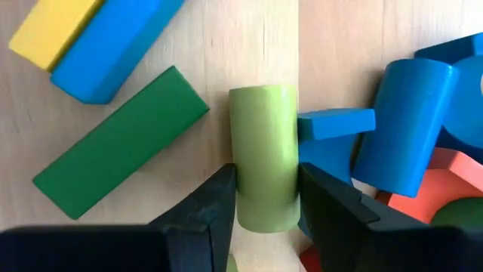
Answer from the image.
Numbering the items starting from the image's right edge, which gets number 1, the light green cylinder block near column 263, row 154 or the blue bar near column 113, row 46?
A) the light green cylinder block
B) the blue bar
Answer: A
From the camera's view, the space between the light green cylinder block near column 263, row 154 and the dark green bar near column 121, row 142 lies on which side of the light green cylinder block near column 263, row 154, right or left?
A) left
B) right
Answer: A
